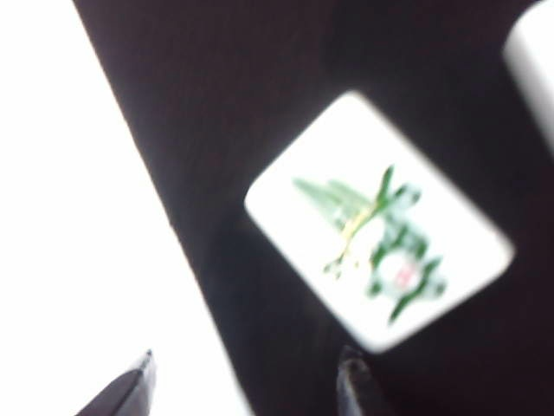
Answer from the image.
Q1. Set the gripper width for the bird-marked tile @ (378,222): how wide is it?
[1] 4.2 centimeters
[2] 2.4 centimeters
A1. [1] 4.2 centimeters

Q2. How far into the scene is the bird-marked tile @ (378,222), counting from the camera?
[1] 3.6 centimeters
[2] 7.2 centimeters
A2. [2] 7.2 centimeters

